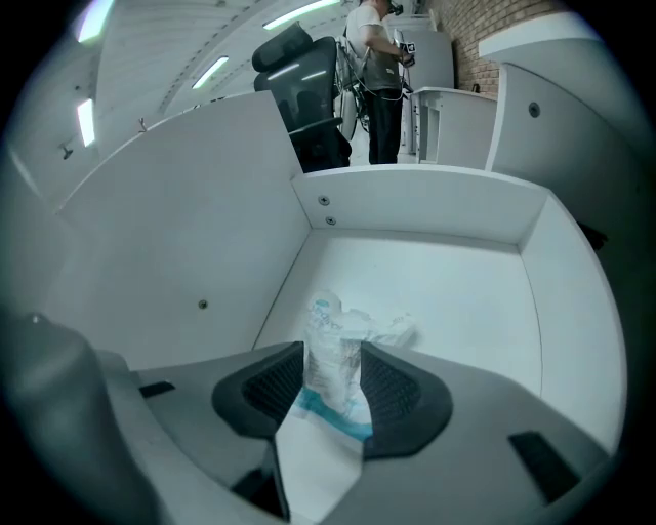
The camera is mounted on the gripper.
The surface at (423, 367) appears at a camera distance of 6.2 centimetres.
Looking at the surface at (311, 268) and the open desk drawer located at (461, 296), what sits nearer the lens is the open desk drawer located at (461, 296).
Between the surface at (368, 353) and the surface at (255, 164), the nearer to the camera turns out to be the surface at (368, 353).
